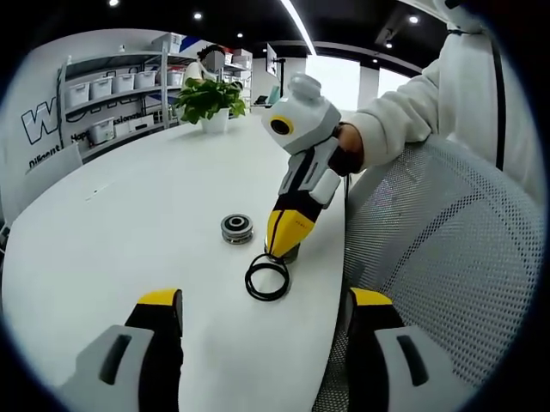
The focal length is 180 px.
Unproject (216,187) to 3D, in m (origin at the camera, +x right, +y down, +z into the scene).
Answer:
(-0.110, -0.044, 0.348)

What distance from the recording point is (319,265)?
202 millimetres

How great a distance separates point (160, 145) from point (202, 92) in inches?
12.15

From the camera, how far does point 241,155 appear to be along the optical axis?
518mm

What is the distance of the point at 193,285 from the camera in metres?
0.169

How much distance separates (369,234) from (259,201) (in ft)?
0.631

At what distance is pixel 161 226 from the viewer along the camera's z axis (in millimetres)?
243

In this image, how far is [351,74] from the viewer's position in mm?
3818

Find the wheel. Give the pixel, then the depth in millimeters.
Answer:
(236, 227), 224 millimeters

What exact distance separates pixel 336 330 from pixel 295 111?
227 mm

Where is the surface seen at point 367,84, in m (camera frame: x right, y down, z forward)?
(2.817, -3.687, 3.839)

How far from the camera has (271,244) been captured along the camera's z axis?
18.1cm

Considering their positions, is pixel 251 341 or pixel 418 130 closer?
pixel 251 341

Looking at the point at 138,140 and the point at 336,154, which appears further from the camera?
the point at 138,140

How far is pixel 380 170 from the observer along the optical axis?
0.287 m

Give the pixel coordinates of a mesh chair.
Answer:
(430, 257)

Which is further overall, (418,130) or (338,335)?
(418,130)

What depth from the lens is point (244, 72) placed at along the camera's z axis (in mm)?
3768

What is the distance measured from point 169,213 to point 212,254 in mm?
126

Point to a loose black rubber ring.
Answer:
(267,277)
